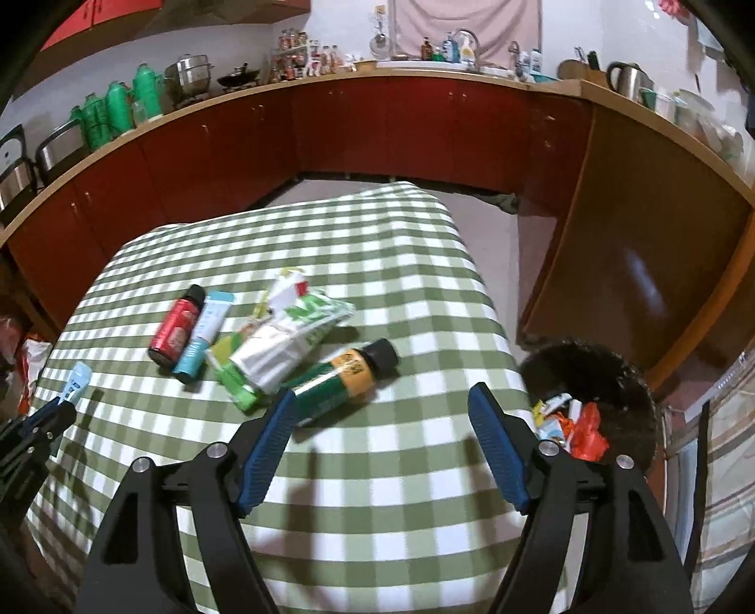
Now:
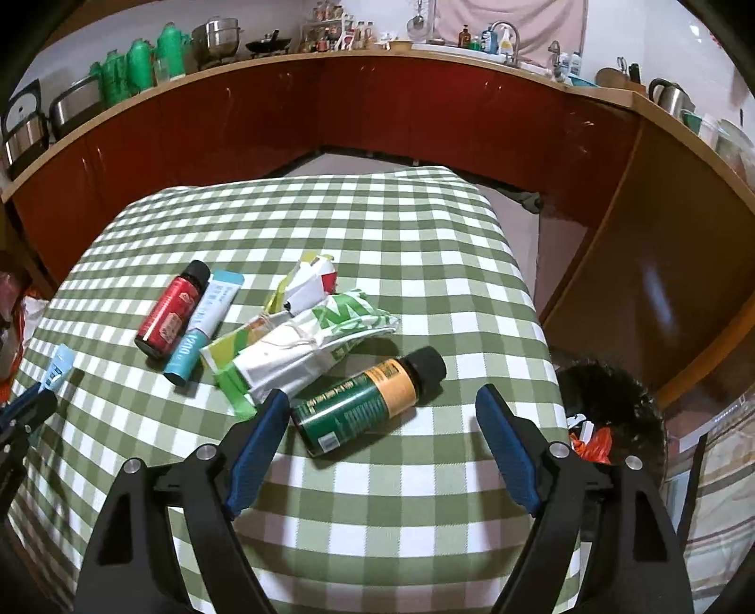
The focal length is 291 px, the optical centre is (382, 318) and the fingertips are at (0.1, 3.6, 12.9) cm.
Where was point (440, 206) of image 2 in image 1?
[399, 217]
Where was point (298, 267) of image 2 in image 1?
[277, 280]
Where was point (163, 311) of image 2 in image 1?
[170, 326]
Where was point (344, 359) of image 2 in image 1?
[317, 347]
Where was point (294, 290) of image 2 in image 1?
[275, 298]
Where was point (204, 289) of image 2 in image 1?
[202, 307]
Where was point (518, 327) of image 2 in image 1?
[469, 309]
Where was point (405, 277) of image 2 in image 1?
[367, 280]
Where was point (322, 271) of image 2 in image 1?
[295, 281]
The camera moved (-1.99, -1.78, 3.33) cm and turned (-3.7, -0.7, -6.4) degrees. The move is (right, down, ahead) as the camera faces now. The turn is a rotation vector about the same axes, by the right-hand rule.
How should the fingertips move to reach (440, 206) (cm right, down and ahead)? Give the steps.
Match in image 1: (399, 217)
Lens distortion: too large to triangulate
Estimated depth ≈ 24.6 cm
Right of the camera ≈ 5.3 cm
Down from the camera ≈ -10.2 cm
Offset = (right, down, depth) - fingertips = (5.3, -10.2, 24.6) - (0.1, 3.6, 12.9) = (5.2, -13.8, 11.7) cm
Between the fingers? no
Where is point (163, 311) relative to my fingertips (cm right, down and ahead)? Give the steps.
Match in image 1: (170, 326)
Lens distortion: too large to triangulate
Estimated depth ≈ 13.6 cm
Right of the camera ≈ -13.0 cm
Down from the camera ≈ -0.4 cm
Offset = (right, down, depth) - fingertips = (-13.0, -0.4, 13.6) - (0.1, 3.6, 12.9) = (-13.1, -4.0, 0.7) cm
Between the fingers? no
